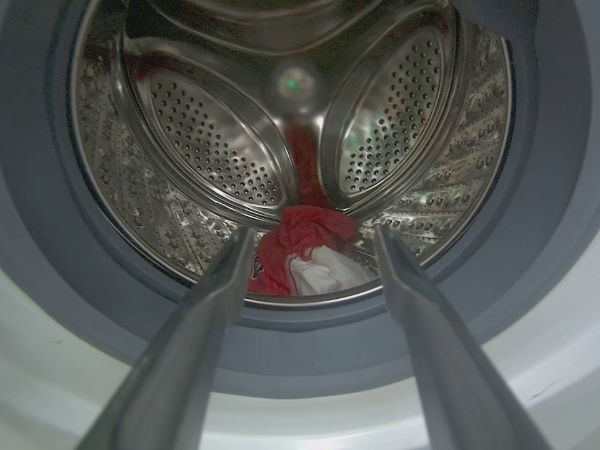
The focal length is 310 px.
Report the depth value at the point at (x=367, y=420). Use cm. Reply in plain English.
The point at (x=367, y=420) has a depth from the camera of 28.0 cm.
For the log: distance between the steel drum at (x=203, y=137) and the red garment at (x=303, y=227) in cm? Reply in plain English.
Straight-line distance, the steel drum at (x=203, y=137) to the red garment at (x=303, y=227): 23.2 cm.
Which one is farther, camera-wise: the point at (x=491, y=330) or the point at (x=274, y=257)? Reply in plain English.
Seen from the camera, of the point at (x=491, y=330) and the point at (x=274, y=257) the further one is the point at (x=274, y=257).
